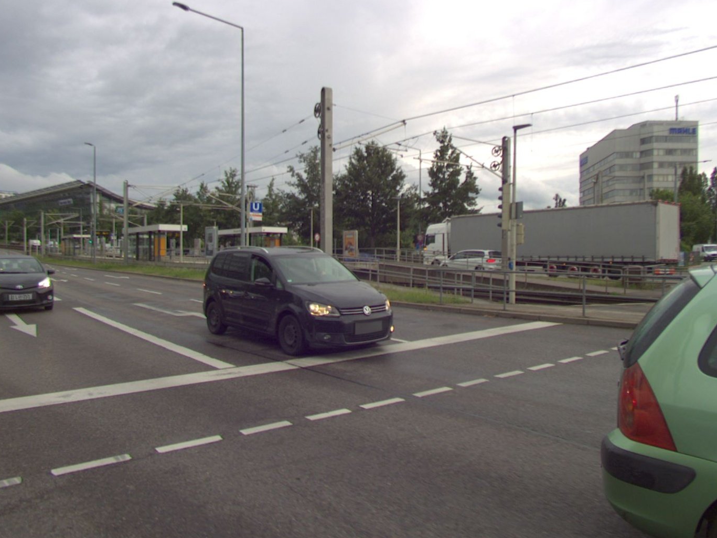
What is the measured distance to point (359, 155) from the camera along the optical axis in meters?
56.0

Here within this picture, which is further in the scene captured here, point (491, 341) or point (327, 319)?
point (491, 341)

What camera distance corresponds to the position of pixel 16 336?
390 inches

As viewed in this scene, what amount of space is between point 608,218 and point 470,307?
18312 mm

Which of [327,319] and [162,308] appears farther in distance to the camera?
[162,308]

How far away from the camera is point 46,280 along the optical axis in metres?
14.2

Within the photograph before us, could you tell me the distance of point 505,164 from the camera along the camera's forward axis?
1117 inches

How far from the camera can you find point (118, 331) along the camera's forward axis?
10.6 m

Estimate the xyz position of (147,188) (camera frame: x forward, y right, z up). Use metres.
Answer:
(43.51, -17.88, 6.59)

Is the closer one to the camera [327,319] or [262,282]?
[327,319]

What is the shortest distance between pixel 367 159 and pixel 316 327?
48868mm

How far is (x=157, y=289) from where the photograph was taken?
72.1ft

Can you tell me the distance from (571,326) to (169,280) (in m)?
22.9

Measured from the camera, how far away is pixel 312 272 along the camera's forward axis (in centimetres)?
969

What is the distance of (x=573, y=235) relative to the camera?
30050 millimetres

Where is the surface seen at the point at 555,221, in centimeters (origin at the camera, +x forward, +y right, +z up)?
(3085, 1145, 268)

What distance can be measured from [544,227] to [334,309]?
26641 mm

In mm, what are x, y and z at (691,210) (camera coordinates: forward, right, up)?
(27281, 17005, 2946)

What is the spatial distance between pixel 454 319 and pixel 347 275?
3.80 m

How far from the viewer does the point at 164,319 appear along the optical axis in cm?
1235

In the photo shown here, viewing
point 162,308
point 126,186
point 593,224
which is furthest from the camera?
point 126,186

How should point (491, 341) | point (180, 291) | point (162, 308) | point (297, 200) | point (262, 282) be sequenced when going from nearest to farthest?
point (262, 282)
point (491, 341)
point (162, 308)
point (180, 291)
point (297, 200)

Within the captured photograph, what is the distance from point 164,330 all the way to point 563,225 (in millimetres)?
25595
